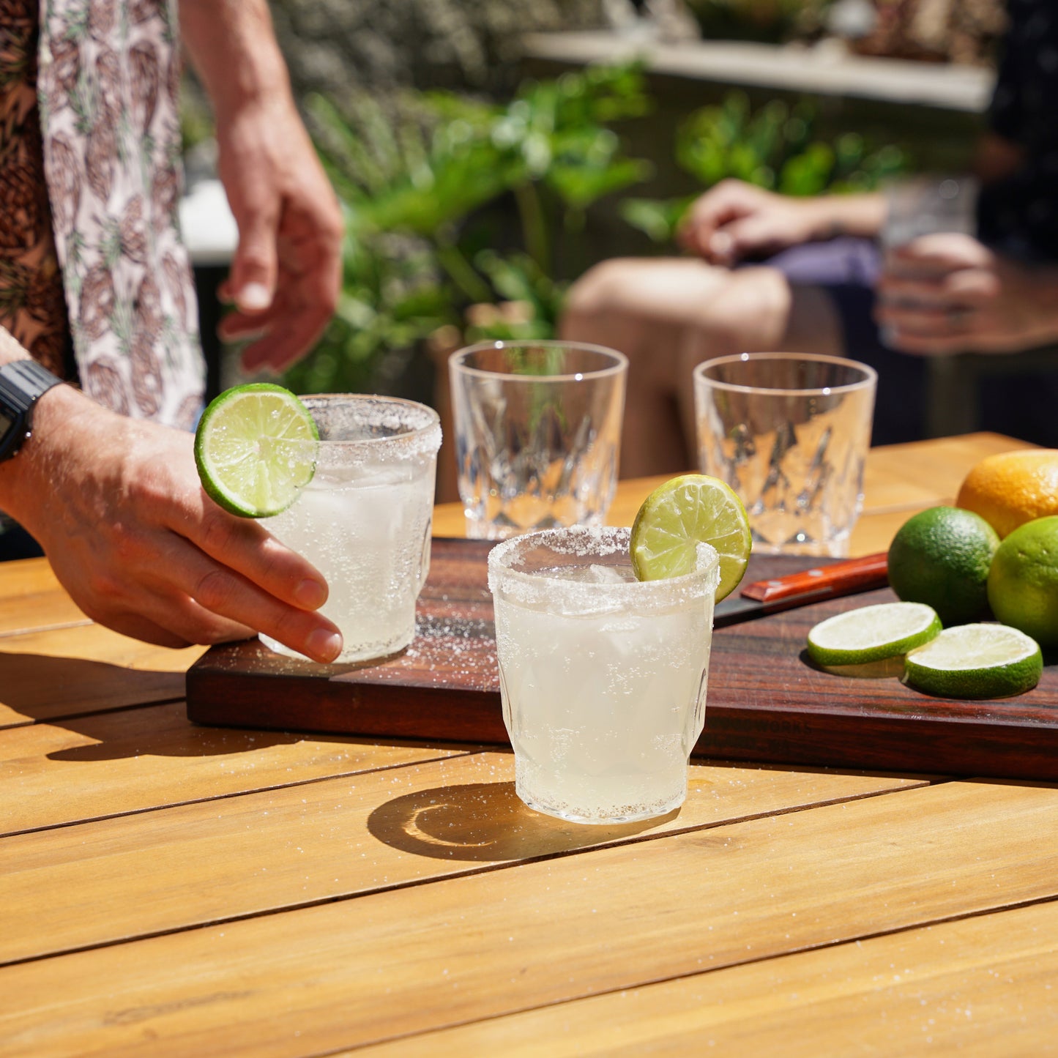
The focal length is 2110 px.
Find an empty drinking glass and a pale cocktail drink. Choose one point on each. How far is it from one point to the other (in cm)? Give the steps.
Empty drinking glass: pixel (787, 444), depth ~ 104.1 cm
Pale cocktail drink: pixel (599, 674), depth ~ 78.4 cm
Offset in the image plane ~ 13.9 cm
Depth offset = 104.1 - 78.4 = 25.7 cm
Total distance = sqrt(offset in the image plane**2 + depth offset**2) = sqrt(13.9**2 + 25.7**2) = 29.2 cm
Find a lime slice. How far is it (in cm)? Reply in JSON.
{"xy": [976, 662], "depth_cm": 87.0}
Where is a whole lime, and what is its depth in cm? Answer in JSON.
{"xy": [944, 563], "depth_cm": 92.2}
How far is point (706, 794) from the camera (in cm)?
82.5
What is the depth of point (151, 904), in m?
0.751
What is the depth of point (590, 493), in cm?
106.8
